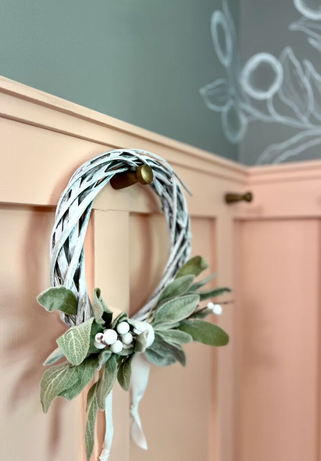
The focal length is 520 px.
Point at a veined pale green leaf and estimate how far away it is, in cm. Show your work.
Location: (106, 381)
Opposite edges: (99, 409), (114, 353)
Apparent size = sqrt((114 - 99)**2 + (409 - 353)**2) = 58 px
Physical size ~ 6.9 cm
Distance from the camera = focal length * physical size / apparent size = 520 * 6.9 / 58 = 61.9 cm
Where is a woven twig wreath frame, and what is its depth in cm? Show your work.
Location: (80, 217)
Opposite edges: (57, 285), (166, 163)
Apparent size = sqrt((166 - 57)**2 + (285 - 163)**2) = 164 px
Physical size ~ 20.5 cm
Distance from the camera = focal length * physical size / apparent size = 520 * 20.5 / 164 = 65.0 cm
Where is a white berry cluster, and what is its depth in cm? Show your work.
Location: (115, 338)
Opposite edges: (93, 344), (131, 333)
Apparent size = sqrt((131 - 93)**2 + (344 - 333)**2) = 40 px
Physical size ~ 4.6 cm
Distance from the camera = focal length * physical size / apparent size = 520 * 4.6 / 40 = 59.8 cm
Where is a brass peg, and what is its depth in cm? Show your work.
Location: (133, 177)
Opposite edges: (110, 183), (152, 172)
Apparent size = sqrt((152 - 110)**2 + (183 - 172)**2) = 43 px
Physical size ~ 5.7 cm
Distance from the camera = focal length * physical size / apparent size = 520 * 5.7 / 43 = 68.9 cm
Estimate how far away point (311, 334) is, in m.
1.082
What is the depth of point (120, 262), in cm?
73.6
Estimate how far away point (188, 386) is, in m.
0.950
